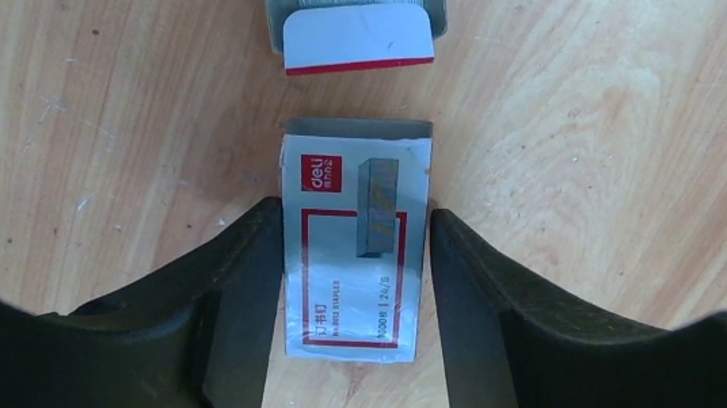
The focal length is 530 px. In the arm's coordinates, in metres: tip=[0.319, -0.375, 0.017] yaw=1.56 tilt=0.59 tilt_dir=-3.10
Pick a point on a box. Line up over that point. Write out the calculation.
Box: pixel (354, 174)
Where the gripper would land: (355, 214)
Error right in the image: about 0.001 m
Error up in the image: about 0.017 m
Image right, in the arm's axes = (cos(yaw), sin(yaw)) = (cos(1.56), sin(1.56)) = (0.011, 1.000)
Image up, in the arm's axes = (-sin(yaw), cos(yaw)) = (-1.000, 0.011)
Move = error right * image right + error up * image up = 0.001 * (0.011, 1.000) + 0.017 * (-1.000, 0.011) = (-0.017, 0.001) m
Target = tip + move = (0.319, -0.375) + (-0.017, 0.001) = (0.302, -0.374) m
Length of the move = sqrt((-0.017)^2 + 0.001^2) = 0.017 m
Lined up already (within 0.02 m)? 0.017 < 0.02, so yes
